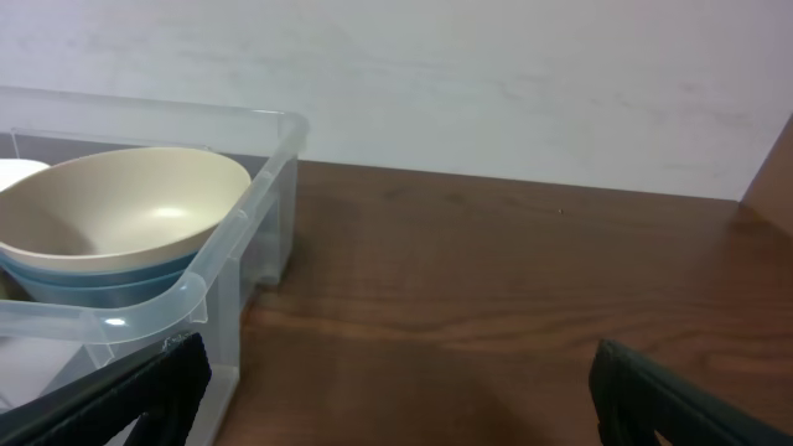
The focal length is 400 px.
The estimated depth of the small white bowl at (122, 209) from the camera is 35.0 centimeters.
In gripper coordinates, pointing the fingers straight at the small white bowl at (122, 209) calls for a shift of 24.0 centimeters to the left and 6.5 centimeters down.
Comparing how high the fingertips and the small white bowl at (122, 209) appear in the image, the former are lower.
